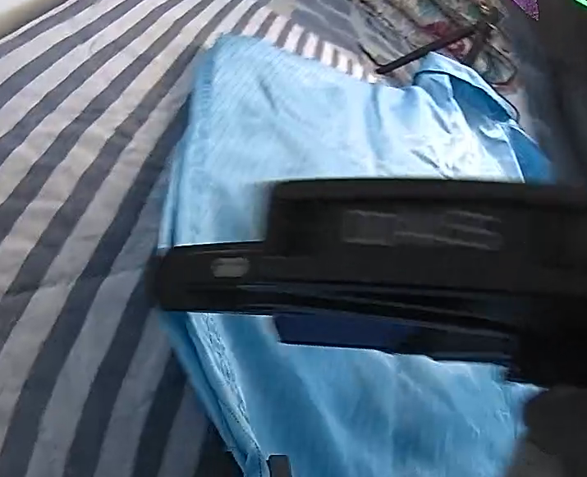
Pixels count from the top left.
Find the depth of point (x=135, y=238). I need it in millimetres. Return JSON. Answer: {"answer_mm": 212}
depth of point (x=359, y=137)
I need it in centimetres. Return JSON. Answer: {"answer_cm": 43.6}
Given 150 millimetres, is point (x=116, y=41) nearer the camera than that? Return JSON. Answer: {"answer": false}
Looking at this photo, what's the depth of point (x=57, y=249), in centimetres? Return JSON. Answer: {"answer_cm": 18.4}
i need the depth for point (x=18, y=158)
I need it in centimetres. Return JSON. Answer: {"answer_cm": 19.9}
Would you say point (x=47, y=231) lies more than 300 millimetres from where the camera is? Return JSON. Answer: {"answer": false}
